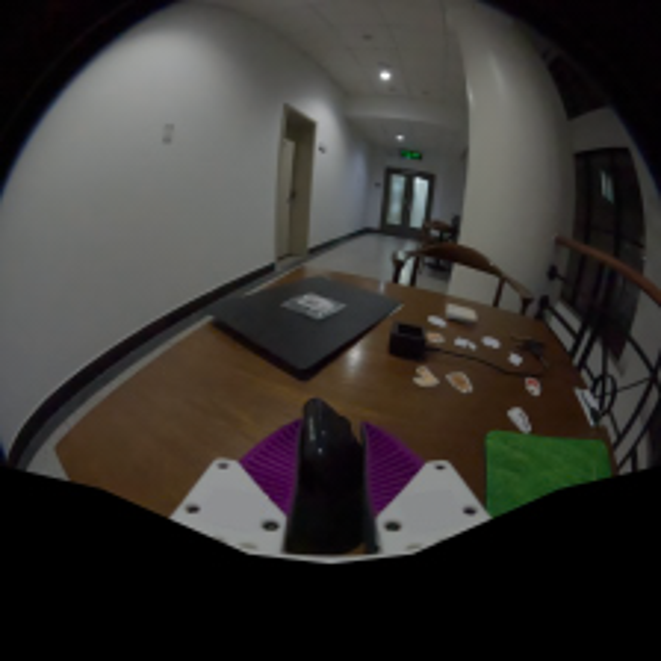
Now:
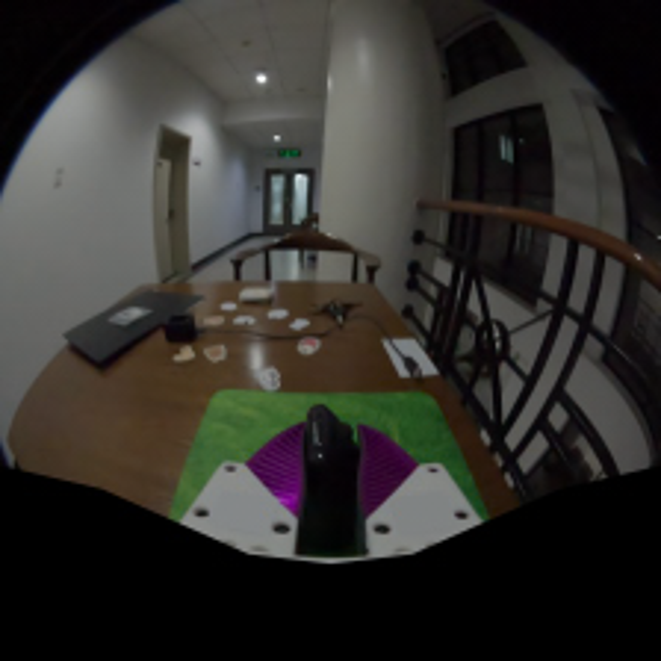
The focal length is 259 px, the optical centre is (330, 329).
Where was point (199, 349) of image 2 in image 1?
[439, 374]
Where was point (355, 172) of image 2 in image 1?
[503, 193]
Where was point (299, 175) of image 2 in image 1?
[419, 178]
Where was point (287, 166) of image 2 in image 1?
[408, 168]
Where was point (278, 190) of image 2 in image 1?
[398, 190]
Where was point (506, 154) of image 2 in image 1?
[606, 192]
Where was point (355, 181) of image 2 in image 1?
[503, 202]
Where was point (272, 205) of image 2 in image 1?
[391, 204]
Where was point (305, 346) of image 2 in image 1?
[531, 387]
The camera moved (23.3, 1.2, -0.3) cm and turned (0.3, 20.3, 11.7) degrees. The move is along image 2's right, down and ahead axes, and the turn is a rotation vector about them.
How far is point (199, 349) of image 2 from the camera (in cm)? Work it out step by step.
Same point in image 1: (439, 374)
Lens distortion: too large to triangulate
Estimated depth ≈ 35.5 cm
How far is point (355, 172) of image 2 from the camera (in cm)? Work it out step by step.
Same point in image 1: (503, 193)
Lens distortion: too large to triangulate
Estimated depth ≈ 128.8 cm
